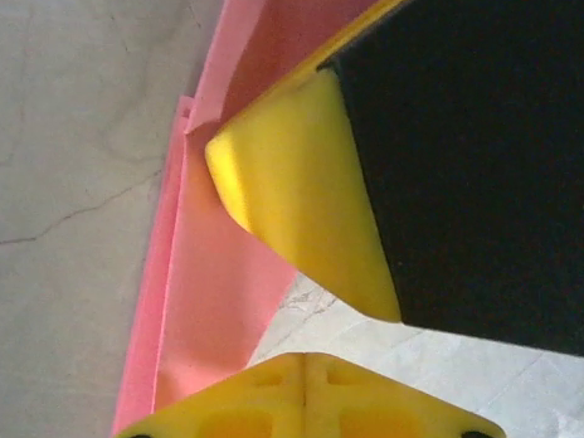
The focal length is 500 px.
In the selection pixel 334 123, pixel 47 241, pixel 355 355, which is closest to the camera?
pixel 334 123

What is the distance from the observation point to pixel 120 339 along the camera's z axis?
0.289 ft

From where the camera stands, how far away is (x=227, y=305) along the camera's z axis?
0.327ft

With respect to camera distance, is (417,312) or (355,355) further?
(355,355)

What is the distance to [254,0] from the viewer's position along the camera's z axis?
86 mm

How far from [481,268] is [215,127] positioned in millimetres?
52

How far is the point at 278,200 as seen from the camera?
7.1cm

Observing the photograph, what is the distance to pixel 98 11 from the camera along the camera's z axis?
0.072 meters

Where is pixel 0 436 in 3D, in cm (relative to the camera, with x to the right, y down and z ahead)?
(-4.6, 3.5, 8.1)

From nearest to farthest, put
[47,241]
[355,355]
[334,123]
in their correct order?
[334,123] < [47,241] < [355,355]

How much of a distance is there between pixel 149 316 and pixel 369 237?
48 millimetres

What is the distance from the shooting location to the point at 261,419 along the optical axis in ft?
0.235

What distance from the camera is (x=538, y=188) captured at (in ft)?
0.167

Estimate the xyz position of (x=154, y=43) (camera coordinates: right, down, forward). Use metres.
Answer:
(-0.022, -0.028, 0.078)

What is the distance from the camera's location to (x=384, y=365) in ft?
0.447

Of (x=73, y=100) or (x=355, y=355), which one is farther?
(x=355, y=355)

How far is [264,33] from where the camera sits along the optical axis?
8.9 cm

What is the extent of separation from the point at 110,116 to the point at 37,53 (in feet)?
0.044

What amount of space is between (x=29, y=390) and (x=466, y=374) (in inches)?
5.20

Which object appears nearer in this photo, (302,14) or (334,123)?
(334,123)

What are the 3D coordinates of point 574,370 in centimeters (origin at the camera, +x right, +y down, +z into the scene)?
(12.7, 6.8, 22.1)
